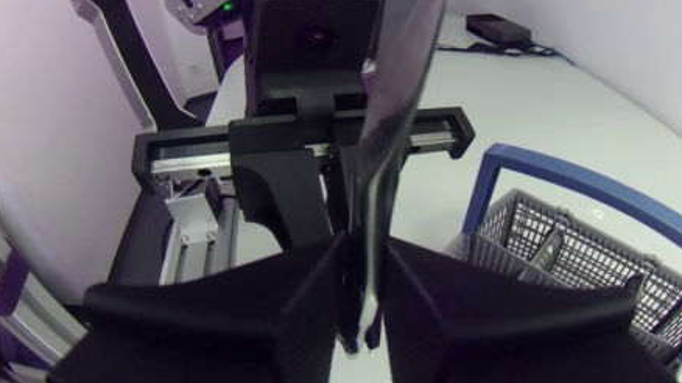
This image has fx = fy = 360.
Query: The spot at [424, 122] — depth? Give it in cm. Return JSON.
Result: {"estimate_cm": 17.5}
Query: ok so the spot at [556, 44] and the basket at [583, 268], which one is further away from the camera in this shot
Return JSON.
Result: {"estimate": "spot at [556, 44]"}
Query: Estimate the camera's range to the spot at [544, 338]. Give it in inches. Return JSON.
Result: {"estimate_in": 1.5}
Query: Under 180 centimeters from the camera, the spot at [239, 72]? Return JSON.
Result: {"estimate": true}
